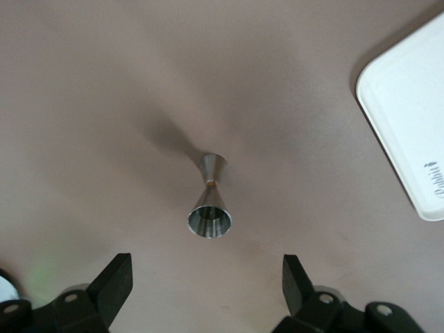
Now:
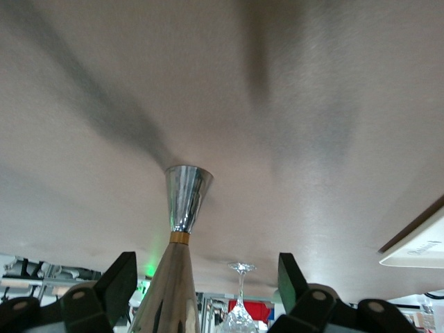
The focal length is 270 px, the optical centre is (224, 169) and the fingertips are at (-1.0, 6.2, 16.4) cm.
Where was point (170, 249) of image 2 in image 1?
[206, 191]
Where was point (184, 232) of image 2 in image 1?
[213, 181]
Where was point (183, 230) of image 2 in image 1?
[212, 182]
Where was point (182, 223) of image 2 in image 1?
[212, 177]
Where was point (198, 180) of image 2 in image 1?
[217, 159]
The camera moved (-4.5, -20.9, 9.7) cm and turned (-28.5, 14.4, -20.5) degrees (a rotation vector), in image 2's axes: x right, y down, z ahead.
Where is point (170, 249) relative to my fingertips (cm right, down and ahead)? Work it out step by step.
Match in image 1: (206, 191)
Lens distortion: small
With the camera's turn undone = (206, 191) rotated by (28.5, -14.4, 20.5) degrees = (149, 26)
Parallax in y = 26 − 249 = -223 px
Pixels from centre = 26 − 169 = -143 px
Depth = (focal length × move down − pixels from centre × move ahead) / parallax = (270 × (-20.9) − (-143) × 9.7) / (-223) = (-5643 − (-1387.1)) / (-223) = -4255.9 / (-223) = 19.1 cm
Right of the camera = (x − centre x) × depth / focal length = (170 − 224) × 19.1 / 270 = -3.8 cm
Down from the camera = (y − centre y) × depth / focal length = (249 − 169) × 19.1 / 270 = 5.7 cm
Offset = (right, down, depth) − fingertips = (-3.8, 5.7, 19.1) − (-1.0, 6.2, 16.4) = (-2.8, -0.5, 2.7) cm
Between the fingers? no
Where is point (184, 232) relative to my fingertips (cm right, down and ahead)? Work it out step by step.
Match in image 1: (213, 181)
Lens distortion: small
With the camera's turn undone = (213, 181) rotated by (28.5, -14.4, 20.5) degrees = (160, 18)
Parallax in y = 18 − 232 = -214 px
Pixels from centre = 18 − 169 = -151 px
Depth = (focal length × move down − pixels from centre × move ahead) / parallax = (270 × (-20.9) − (-151) × 9.7) / (-214) = (-5643 − (-1464.7)) / (-214) = -4178.3 / (-214) = 19.5 cm
Right of the camera = (x − centre x) × depth / focal length = (184 − 224) × 19.5 / 270 = -2.9 cm
Down from the camera = (y − centre y) × depth / focal length = (232 − 169) × 19.5 / 270 = 4.5 cm
Offset = (right, down, depth) − fingertips = (-2.9, 4.5, 19.5) − (-1.0, 6.2, 16.4) = (-1.9, -1.7, 3.1) cm
Between the fingers? no
